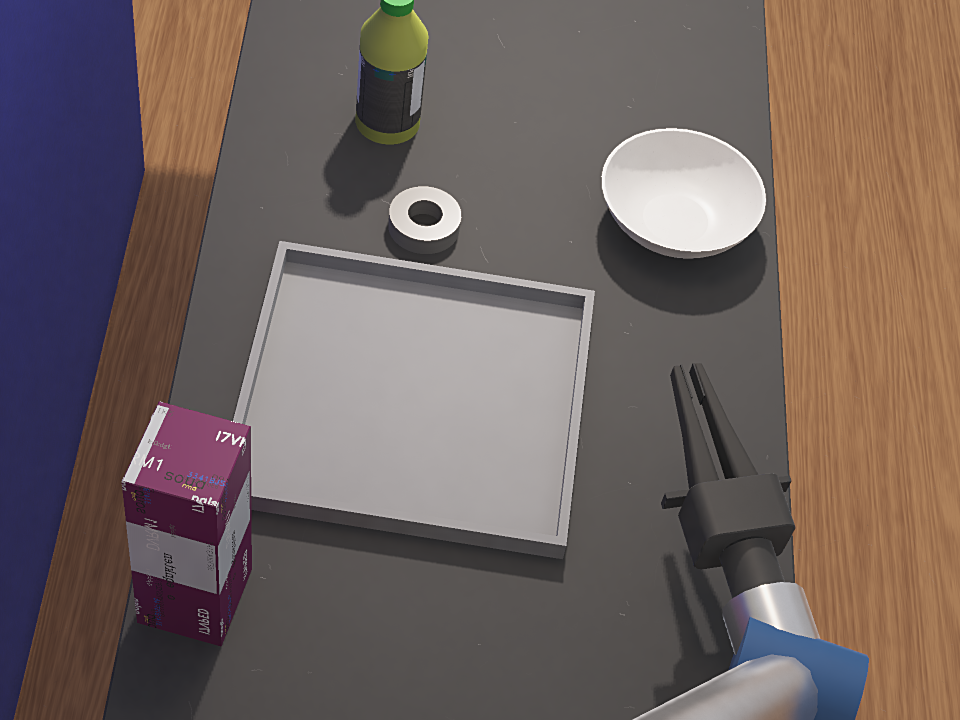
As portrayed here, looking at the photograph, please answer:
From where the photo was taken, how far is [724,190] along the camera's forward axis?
169.9cm

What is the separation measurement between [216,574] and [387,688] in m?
0.171

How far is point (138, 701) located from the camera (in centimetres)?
134.4

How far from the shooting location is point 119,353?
2491mm

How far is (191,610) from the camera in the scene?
1.345 metres

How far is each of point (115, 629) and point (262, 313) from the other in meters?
0.823

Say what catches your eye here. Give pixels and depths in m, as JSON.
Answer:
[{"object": "box", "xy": [189, 522], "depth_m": 1.246}, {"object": "bottle", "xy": [391, 73], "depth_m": 1.641}]

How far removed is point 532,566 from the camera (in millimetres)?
1448

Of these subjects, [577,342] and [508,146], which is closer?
[577,342]

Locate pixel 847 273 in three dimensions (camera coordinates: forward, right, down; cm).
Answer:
(271.0, 55.2, -13.0)

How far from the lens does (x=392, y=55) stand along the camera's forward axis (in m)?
1.625

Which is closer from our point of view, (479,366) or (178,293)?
(479,366)

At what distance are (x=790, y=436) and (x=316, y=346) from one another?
1.123 metres

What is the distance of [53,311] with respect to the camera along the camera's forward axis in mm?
2127

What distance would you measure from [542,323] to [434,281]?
10.3 centimetres

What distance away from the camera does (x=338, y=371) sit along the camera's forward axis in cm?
154.3

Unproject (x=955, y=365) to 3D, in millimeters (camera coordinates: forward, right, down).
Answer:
(2622, 691, 8)

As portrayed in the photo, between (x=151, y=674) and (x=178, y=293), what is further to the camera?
(x=178, y=293)
